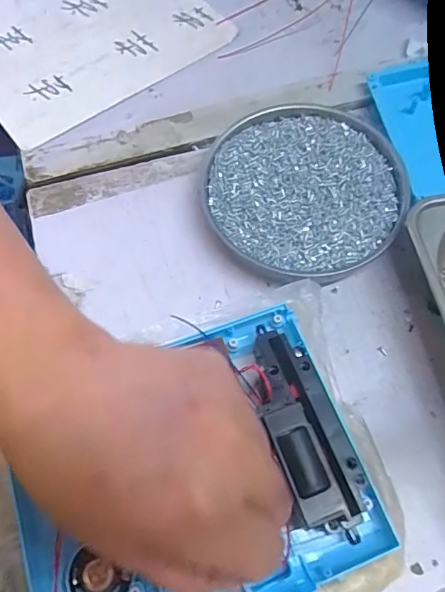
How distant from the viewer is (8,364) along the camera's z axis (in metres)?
0.178

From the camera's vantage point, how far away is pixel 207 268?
1.052 ft

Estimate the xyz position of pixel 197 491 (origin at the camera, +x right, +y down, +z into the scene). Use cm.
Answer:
(-0.8, 6.1, 14.7)

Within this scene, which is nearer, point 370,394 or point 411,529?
point 411,529

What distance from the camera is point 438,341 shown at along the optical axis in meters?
0.297

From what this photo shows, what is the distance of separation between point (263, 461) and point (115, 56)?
0.365m

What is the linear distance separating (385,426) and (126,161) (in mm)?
259

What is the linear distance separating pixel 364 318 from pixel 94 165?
8.87 inches

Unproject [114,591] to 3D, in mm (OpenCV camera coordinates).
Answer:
(-49, 135, 215)

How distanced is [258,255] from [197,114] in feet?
0.454

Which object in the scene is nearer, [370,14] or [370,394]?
[370,394]

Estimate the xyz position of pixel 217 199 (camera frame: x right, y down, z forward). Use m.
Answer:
(-0.003, -0.067, 0.327)

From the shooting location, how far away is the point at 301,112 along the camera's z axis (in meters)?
0.347

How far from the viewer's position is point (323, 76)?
381mm

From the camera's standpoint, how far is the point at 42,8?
43.0 cm

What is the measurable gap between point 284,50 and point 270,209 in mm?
160

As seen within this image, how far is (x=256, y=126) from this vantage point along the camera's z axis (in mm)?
345

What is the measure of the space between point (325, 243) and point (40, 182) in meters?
0.212

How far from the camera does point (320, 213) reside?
322mm

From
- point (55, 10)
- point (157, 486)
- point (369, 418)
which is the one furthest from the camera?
point (55, 10)

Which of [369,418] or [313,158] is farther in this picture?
[313,158]

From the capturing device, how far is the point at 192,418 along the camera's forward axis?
0.158 m

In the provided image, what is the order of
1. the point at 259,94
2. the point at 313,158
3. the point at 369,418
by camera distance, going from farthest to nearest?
the point at 259,94, the point at 313,158, the point at 369,418
